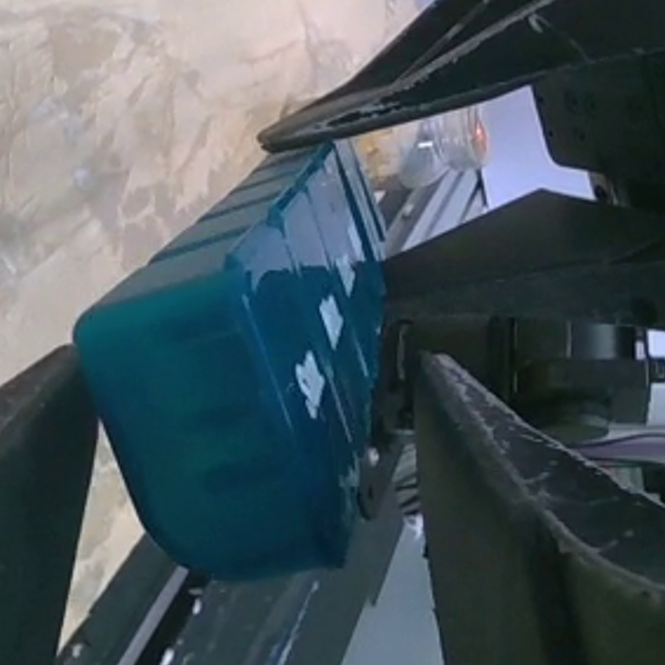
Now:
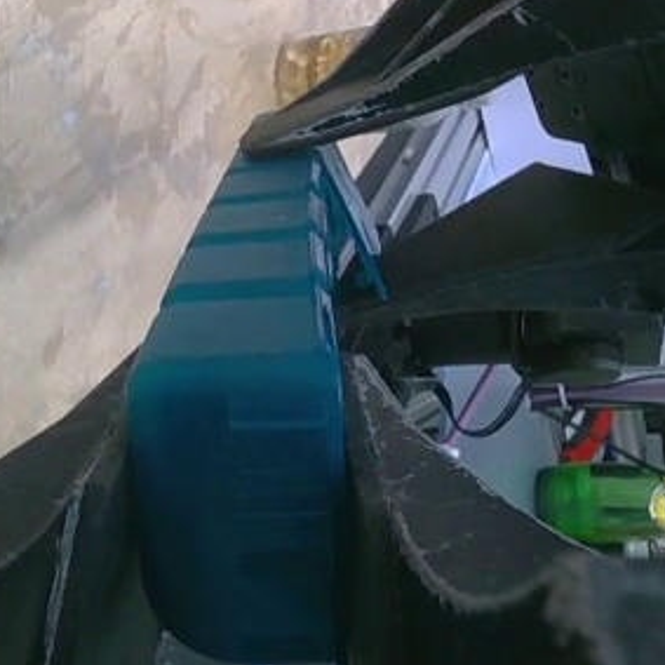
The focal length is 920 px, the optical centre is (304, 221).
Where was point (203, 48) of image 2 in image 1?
[209, 108]
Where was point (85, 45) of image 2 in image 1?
[98, 106]
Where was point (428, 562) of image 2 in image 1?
on the gripper
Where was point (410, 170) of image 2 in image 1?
[410, 223]
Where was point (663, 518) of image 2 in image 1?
hidden
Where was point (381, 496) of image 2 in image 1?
on the gripper
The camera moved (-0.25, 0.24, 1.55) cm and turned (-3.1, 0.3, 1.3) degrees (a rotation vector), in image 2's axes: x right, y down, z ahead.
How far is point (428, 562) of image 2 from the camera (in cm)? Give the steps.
Same point in image 1: it moves with the camera, so can't triangulate
Estimated depth: about 6.9 cm
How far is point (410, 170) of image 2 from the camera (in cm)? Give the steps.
Same point in image 1: (410, 223)
Lens distortion: small
With the camera's turn undone = (410, 223) rotated by (3.1, -0.3, -1.3) degrees = (405, 171)
Disparity in x = 405 - 410 = -5 px, too small to triangulate
Estimated depth: about 61.7 cm
